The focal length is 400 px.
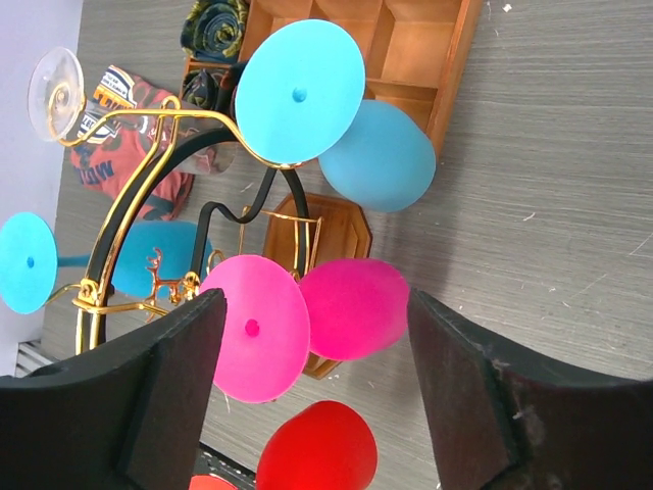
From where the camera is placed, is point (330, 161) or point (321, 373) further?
point (321, 373)

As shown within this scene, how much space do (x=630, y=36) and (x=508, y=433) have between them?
0.43m

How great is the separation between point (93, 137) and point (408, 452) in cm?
63.6

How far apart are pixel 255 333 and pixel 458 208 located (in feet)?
0.94

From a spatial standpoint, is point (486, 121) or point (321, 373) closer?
point (486, 121)

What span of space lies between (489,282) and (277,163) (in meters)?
0.28

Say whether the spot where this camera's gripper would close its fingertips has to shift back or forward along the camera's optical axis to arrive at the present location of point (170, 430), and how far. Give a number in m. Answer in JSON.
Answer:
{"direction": "back", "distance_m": 0.052}

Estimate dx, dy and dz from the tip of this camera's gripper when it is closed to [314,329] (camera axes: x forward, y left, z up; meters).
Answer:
(0.116, 0.002, -0.035)

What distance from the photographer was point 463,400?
0.09 meters

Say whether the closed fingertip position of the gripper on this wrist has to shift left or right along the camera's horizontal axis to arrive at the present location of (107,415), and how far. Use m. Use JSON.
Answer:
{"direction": "left", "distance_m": 0.035}

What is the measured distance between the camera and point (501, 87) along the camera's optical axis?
0.40 metres

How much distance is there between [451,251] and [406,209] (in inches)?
2.61

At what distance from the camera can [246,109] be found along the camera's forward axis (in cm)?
21.7

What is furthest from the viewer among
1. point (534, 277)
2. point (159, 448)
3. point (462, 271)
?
point (462, 271)

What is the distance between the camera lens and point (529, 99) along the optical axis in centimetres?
38.7

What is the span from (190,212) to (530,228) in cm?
44.3

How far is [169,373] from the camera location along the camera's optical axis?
0.317 ft

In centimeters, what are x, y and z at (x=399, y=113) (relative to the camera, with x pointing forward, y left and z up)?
(28.6, -5.6, 9.7)

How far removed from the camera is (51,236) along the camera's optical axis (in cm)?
28.0

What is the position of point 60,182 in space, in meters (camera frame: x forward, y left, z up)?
(0.733, 0.481, 0.125)

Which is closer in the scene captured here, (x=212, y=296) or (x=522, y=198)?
(x=212, y=296)

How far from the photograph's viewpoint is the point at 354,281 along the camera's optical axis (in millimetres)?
282

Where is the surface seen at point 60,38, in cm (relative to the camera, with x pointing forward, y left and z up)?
(73.2, 48.1, 39.0)

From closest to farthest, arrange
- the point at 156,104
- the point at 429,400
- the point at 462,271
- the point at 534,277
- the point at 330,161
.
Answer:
the point at 429,400 → the point at 330,161 → the point at 534,277 → the point at 462,271 → the point at 156,104

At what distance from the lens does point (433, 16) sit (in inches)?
16.49

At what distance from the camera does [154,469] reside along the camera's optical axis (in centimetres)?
8.8

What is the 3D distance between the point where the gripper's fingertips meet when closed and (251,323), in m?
0.07
